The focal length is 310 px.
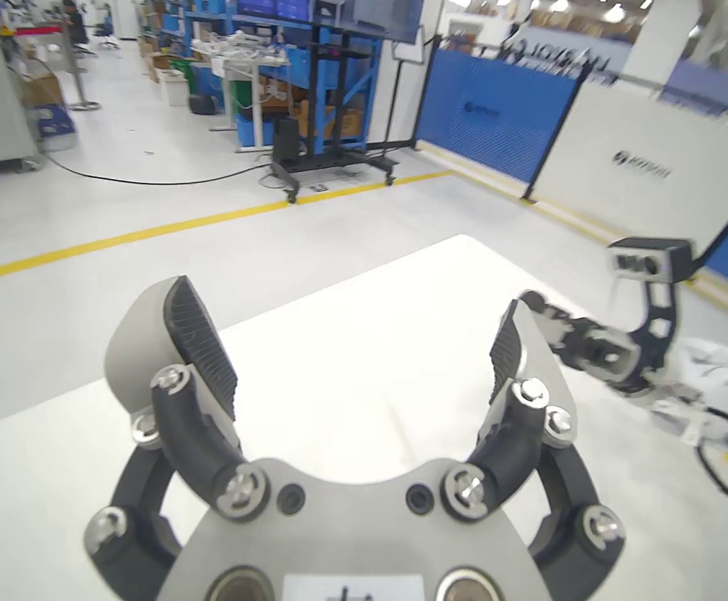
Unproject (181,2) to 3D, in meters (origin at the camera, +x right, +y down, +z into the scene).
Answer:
(-2.649, -4.291, 3.891)

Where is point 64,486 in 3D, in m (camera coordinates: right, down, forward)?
(-0.284, 0.177, 0.268)

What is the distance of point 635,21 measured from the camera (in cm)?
304.5

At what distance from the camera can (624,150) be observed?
86.88 inches

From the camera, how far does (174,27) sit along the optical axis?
417.4cm

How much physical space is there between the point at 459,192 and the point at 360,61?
1.39 m

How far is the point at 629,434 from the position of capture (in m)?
0.41

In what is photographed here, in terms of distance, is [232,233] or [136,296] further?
[232,233]

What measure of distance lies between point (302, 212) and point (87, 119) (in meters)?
2.74

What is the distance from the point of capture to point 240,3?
1408 millimetres

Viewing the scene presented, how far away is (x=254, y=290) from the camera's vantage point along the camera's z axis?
1.42 m

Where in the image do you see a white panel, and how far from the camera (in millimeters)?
(655,156), 2089 millimeters

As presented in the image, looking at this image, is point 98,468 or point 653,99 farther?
point 653,99

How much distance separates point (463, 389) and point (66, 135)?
3699 millimetres

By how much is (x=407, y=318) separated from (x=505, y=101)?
3.05m

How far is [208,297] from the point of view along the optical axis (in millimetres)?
1340

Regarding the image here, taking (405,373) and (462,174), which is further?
(462,174)

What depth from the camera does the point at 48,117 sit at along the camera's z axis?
2.23 meters
